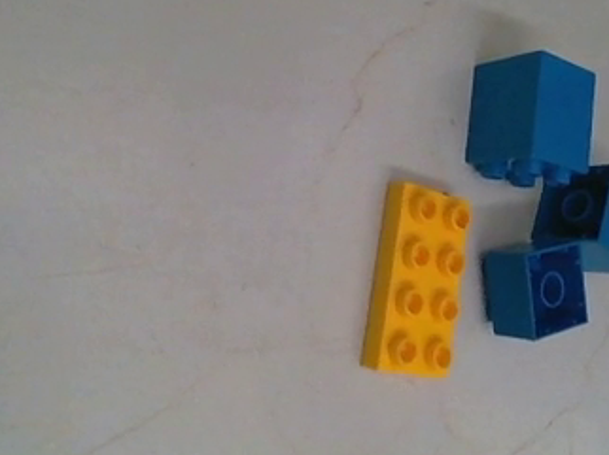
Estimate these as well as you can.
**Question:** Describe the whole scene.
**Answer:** A few plastic toy building bricks lie on a pale surface with faint vein-like lines. One flat yellow brick lies with its studs up, and a group of blue bricks sits to its right, near the edge of the view. The left side of the surface is empty.

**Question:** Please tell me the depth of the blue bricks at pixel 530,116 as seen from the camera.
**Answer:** 10 inches

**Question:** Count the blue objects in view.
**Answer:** There are three blue objects.

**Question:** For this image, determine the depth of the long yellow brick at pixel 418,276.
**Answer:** 10 inches

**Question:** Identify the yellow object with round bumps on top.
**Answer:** A toy building brick

